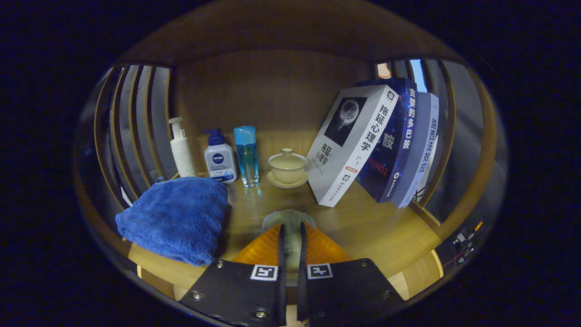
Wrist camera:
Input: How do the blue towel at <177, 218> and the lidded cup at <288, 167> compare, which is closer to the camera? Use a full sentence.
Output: Between the blue towel at <177, 218> and the lidded cup at <288, 167>, the one that comes first in depth is the blue towel.
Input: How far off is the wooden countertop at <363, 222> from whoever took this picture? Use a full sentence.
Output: Along the camera's viewing axis, the wooden countertop at <363, 222> is 0.20 metres out.
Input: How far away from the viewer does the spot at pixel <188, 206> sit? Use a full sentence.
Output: The distance from the camera to the spot at pixel <188, 206> is 0.15 metres.
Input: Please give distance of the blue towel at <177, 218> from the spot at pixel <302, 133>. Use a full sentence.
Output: The straight-line distance between the blue towel at <177, 218> and the spot at pixel <302, 133> is 0.32 metres.
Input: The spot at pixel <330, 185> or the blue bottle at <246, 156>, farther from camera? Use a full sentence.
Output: Ranking the spot at pixel <330, 185> and the blue bottle at <246, 156> by depth, the farther comes out as the blue bottle at <246, 156>.
